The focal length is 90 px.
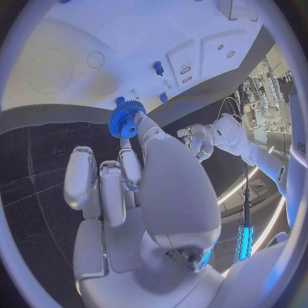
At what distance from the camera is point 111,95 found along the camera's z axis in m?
0.16

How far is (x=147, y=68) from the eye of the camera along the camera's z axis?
0.13m

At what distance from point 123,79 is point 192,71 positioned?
15.4cm

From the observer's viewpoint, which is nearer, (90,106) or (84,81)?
(84,81)

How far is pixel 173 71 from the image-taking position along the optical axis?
0.501ft

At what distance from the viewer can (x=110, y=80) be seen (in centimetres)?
11.9

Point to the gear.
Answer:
(124, 119)

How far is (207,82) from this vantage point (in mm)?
236

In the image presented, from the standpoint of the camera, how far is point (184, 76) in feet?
0.56

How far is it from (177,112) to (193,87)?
0.720 ft

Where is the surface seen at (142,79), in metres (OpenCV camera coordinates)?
(-0.023, -0.120, 0.154)

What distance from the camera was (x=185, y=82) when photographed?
0.20 metres

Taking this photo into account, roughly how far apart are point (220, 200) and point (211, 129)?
2684mm

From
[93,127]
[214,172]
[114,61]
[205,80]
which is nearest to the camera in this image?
[114,61]

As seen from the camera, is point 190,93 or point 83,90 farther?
point 190,93

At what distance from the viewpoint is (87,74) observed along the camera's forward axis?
0.08 meters

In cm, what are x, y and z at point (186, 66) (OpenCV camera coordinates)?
(6.7, -14.2, 14.0)

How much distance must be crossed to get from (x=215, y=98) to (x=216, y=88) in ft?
0.66
